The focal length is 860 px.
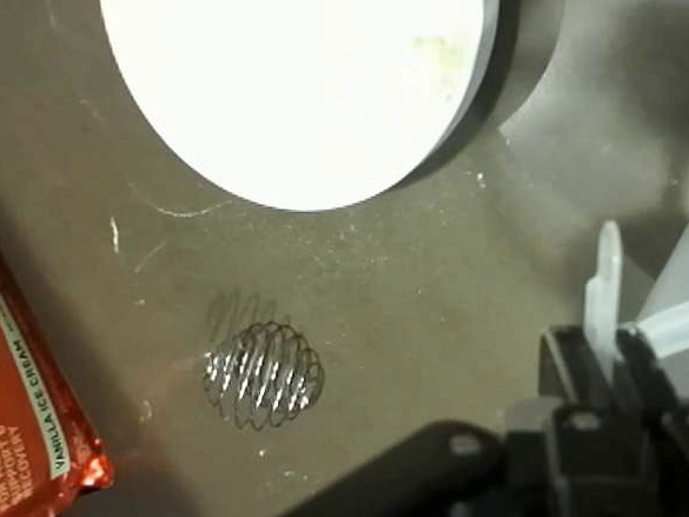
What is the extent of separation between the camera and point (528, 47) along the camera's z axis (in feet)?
1.22

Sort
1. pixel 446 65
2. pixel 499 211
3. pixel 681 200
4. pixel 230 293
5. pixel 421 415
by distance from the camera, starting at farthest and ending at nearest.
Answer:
pixel 230 293, pixel 421 415, pixel 499 211, pixel 681 200, pixel 446 65

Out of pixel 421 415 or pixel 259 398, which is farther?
pixel 259 398

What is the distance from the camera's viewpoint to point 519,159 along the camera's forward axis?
1.266 ft

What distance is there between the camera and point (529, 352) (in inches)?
16.15

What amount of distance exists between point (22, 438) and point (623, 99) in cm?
37.0

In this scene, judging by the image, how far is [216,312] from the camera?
1.593 feet

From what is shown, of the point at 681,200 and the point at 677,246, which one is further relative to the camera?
the point at 681,200

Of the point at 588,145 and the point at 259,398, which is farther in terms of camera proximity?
the point at 259,398

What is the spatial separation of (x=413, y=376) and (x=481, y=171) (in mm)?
115

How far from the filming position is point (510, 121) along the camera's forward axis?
1.255ft

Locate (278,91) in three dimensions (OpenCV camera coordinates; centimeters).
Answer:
(-2.5, -6.5, 34.8)

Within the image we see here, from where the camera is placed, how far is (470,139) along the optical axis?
393mm

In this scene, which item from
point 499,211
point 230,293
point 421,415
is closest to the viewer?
point 499,211

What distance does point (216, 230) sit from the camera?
469 mm

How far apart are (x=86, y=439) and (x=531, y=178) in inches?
12.87

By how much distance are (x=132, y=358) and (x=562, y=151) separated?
0.28 m

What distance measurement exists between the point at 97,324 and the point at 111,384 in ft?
0.13

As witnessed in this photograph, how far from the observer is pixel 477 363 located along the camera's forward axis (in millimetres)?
424

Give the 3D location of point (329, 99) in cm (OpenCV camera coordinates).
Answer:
(-0.5, -6.1, 34.0)

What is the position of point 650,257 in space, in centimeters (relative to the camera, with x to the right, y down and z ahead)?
(13.6, -0.1, 37.1)

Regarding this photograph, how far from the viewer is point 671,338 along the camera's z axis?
19.3 cm

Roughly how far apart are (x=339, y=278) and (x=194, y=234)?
86 mm
